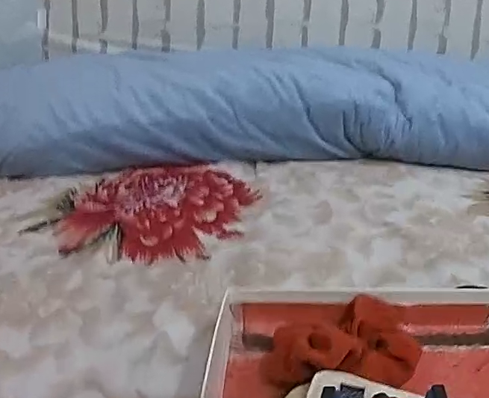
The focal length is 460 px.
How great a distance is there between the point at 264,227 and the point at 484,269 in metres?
0.23

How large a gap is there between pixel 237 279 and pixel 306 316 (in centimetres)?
9.7

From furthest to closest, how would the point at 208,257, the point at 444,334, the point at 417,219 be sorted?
the point at 417,219
the point at 208,257
the point at 444,334

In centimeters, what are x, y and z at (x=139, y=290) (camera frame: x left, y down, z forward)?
(9.3, 7.4, 39.2)

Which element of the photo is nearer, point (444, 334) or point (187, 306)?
point (444, 334)

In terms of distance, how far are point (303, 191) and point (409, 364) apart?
339 mm

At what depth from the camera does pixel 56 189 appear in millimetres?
647

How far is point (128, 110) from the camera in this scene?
67.7 cm

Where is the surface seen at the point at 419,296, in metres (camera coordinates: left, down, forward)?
(-0.127, 0.070, 0.312)

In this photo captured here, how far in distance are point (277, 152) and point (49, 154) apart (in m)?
0.36

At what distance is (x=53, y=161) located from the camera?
2.252 ft

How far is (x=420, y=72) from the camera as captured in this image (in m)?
0.72

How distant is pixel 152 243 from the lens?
47.6 cm

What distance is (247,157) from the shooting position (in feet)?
2.24

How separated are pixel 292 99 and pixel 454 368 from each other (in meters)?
0.47

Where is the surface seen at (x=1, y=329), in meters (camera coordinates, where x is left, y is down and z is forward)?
(0.219, 0.096, 0.353)

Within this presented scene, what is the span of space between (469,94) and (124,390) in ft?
2.13

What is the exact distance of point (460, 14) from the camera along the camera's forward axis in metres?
0.96

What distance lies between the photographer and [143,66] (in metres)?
0.77

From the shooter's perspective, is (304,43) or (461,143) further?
(304,43)

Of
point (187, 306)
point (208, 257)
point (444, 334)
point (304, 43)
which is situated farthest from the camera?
point (304, 43)

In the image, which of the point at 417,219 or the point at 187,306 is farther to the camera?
the point at 417,219

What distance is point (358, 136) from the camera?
0.65 m
